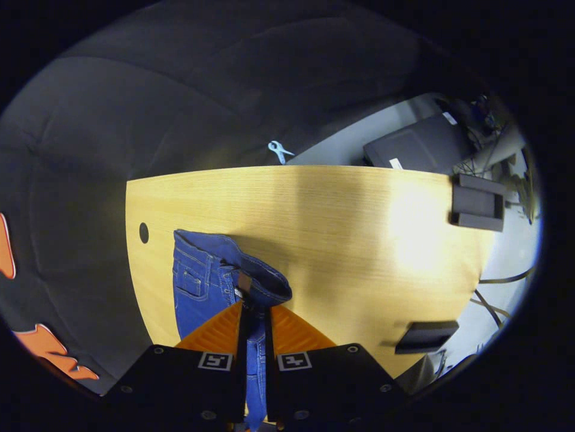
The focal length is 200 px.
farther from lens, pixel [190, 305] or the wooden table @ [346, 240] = Pixel [190, 305].
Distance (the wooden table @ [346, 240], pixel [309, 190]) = 2.8 inches.
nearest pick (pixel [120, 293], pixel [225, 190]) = Pixel [225, 190].
